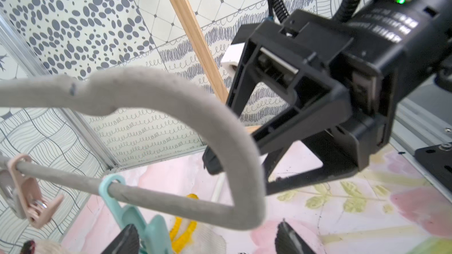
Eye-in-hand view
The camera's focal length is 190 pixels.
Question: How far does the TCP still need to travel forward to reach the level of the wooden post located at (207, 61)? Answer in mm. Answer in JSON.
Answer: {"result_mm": 353}

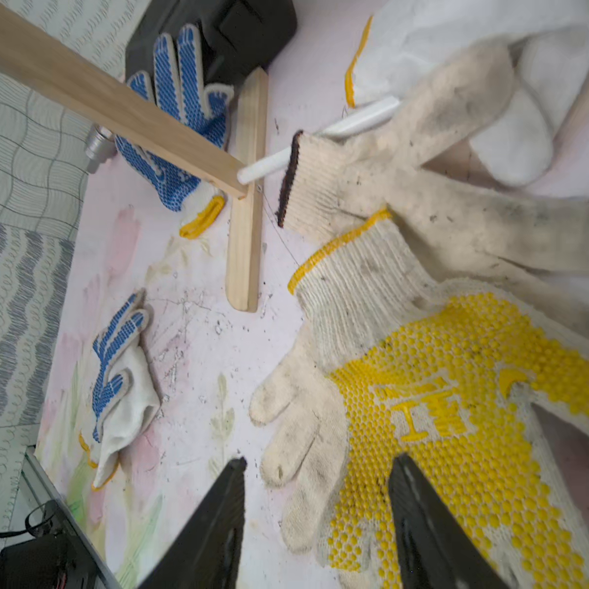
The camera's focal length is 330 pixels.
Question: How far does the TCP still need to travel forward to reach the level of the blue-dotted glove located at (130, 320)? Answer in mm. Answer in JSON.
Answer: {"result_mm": 278}

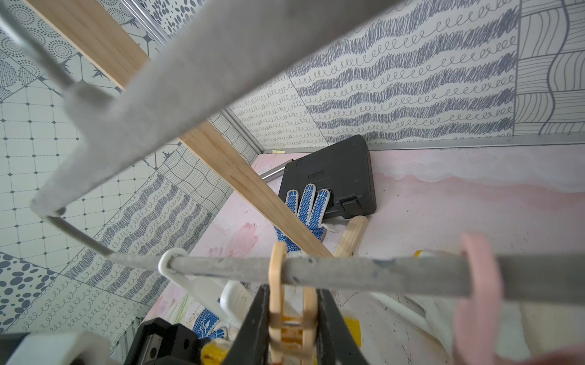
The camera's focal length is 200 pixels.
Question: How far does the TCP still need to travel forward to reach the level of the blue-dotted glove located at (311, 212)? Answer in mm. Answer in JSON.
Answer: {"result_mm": 306}

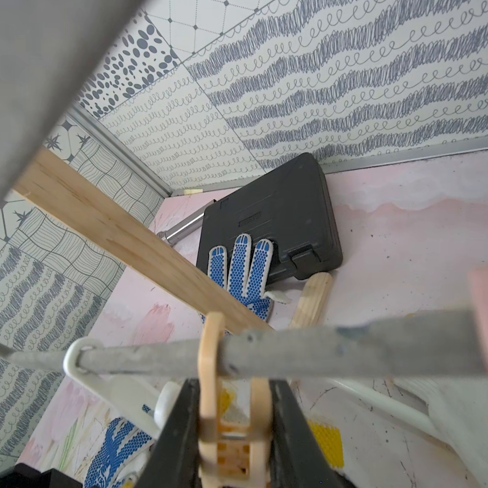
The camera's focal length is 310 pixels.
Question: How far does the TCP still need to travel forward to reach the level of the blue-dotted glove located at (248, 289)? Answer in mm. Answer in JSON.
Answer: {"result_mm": 289}

